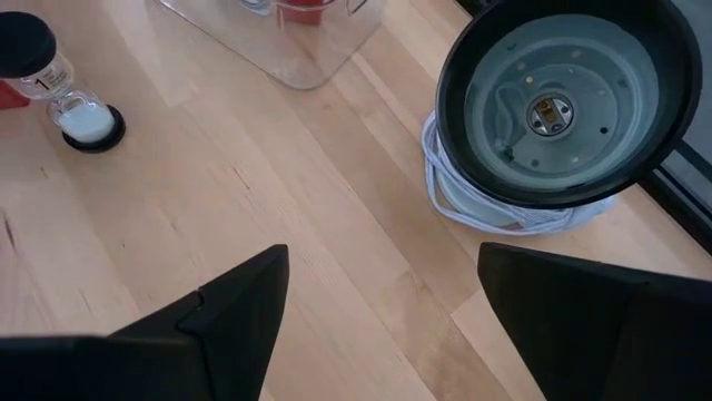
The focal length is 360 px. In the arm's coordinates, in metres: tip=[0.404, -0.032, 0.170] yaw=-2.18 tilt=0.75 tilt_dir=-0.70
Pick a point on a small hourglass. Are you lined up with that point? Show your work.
Small hourglass: pixel (36, 68)
Spot straight below the gripper: (349, 314)
Offset right in the image: about -0.199 m
Offset up in the image: about 0.132 m
Image right, in the arm's axes = (cos(yaw), sin(yaw)) = (cos(-2.18), sin(-2.18)) = (-0.572, -0.820)
Image up, in the arm's axes = (-sin(yaw), cos(yaw)) = (0.820, -0.572)
Move = offset right * image right + offset up * image up = -0.199 * (-0.572, -0.820) + 0.132 * (0.820, -0.572) = (0.222, 0.088) m
New position = tip + move = (0.404, -0.032) + (0.222, 0.088) = (0.626, 0.056) m
Distance to move = sqrt(0.222^2 + 0.088^2) = 0.239 m
Lined up (within 0.02 m)? 0.239 >= 0.02, so no
